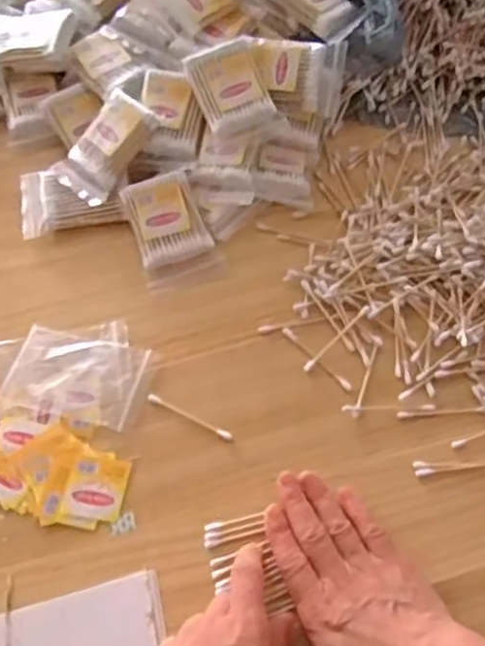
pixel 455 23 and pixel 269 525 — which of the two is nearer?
pixel 269 525

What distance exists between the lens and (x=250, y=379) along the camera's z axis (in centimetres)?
53.6

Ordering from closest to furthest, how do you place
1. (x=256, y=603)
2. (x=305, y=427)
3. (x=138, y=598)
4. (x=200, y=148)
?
(x=256, y=603), (x=138, y=598), (x=305, y=427), (x=200, y=148)

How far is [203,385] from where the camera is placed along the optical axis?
0.536 metres

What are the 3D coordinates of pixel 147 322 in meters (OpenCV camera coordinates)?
(-0.070, 0.000, 0.562)

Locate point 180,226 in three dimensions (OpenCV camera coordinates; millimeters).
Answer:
(-47, -75, 581)

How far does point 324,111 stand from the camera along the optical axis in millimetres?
596

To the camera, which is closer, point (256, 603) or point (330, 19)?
point (256, 603)

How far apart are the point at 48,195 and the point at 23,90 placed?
125 millimetres

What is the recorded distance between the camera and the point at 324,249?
57.8cm

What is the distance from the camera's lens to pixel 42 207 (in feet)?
1.984

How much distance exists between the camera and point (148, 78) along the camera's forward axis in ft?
2.021

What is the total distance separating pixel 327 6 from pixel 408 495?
415mm

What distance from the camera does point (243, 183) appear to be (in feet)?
1.919

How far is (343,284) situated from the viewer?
0.560 meters

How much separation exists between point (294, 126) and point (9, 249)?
24.7 centimetres

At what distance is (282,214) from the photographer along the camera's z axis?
60.4 centimetres

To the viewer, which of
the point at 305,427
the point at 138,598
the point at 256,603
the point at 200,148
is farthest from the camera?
the point at 200,148

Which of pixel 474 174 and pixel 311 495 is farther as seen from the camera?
pixel 474 174

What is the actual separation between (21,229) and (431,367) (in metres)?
0.338

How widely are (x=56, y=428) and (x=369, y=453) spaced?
0.715 feet

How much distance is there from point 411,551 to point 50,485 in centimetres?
24.4

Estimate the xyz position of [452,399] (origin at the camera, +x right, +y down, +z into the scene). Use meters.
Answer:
(0.153, 0.056, 0.516)
